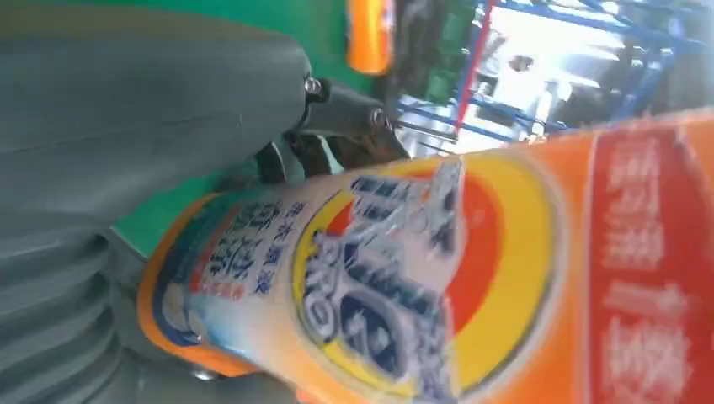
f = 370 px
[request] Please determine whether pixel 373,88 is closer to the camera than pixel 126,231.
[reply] no
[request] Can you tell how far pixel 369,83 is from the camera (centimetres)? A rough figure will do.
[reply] 81 cm
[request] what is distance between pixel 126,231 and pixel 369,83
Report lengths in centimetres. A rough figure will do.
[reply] 62 cm
